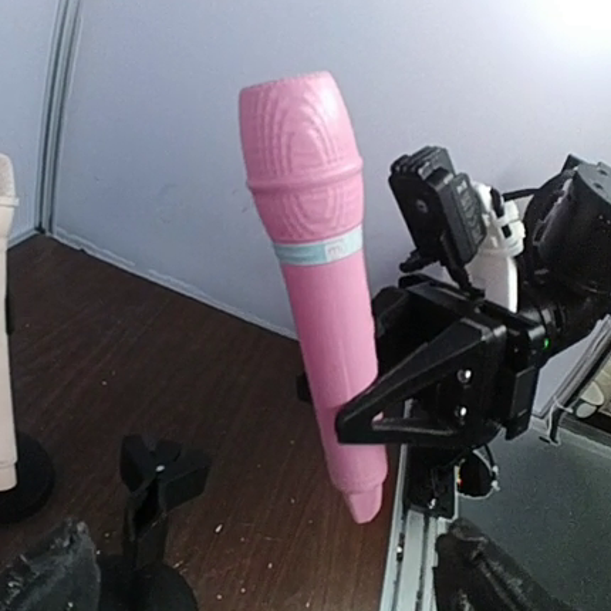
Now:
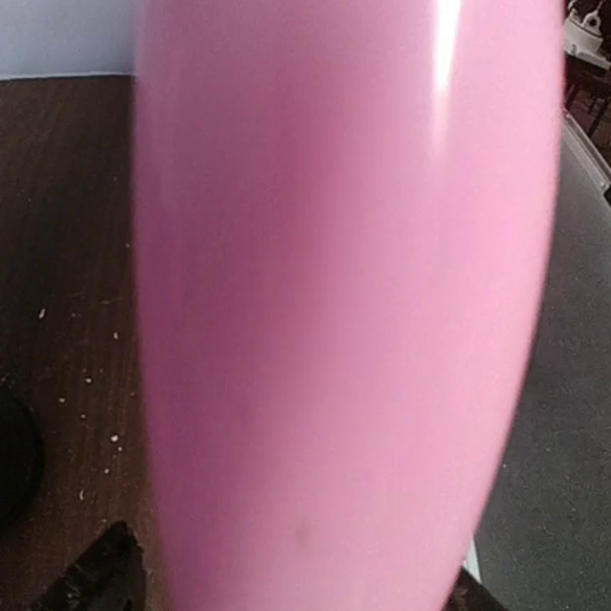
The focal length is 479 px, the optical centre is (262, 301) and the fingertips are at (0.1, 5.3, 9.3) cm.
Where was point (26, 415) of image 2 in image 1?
[191, 597]
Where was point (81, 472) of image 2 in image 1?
out of view
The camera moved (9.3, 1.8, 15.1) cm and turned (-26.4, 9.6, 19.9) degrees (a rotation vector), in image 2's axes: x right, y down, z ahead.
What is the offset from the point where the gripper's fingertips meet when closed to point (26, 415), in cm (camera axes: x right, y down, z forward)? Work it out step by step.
In image 1: (191, 597)
Lens distortion: too large to triangulate
Estimated depth: about 29.2 cm
Right of the camera: about -16.0 cm
Down from the camera: about 7.7 cm
From the fingertips = (right, down, depth) - fingertips = (-16.0, 7.7, 29.2) - (0.1, 5.3, 9.3) = (-16.1, 2.4, 19.9) cm
Between the fingers? no
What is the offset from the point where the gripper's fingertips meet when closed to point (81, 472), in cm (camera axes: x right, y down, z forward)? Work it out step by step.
In image 1: out of view, so can't triangulate
Estimated depth: about 28.6 cm
Right of the camera: about -11.9 cm
Down from the camera: about 11.2 cm
From the fingertips = (right, down, depth) - fingertips = (-11.9, 11.2, 28.6) - (0.1, 5.3, 9.3) = (-12.0, 5.9, 19.3) cm
Between the fingers? no
